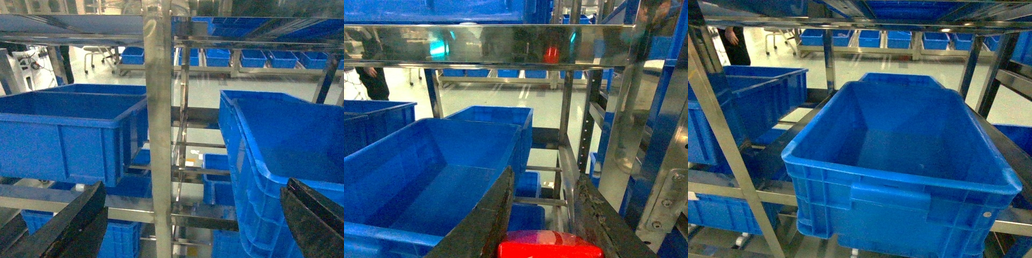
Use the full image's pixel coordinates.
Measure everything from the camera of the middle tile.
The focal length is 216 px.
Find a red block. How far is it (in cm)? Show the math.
Pixel: (549, 244)
Opposite edges: (500, 244), (591, 244)
Span in pixels = 591 - 500 = 91 px
Real span ≈ 3.0 cm
Depth = focal length × real span / span in pixels = 216 × 3.0 / 91 = 7.1 cm
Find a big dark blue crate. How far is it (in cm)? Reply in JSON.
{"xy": [425, 172], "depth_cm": 67.4}
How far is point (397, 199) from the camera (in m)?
0.556
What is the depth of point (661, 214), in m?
0.342
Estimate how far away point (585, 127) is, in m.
0.996
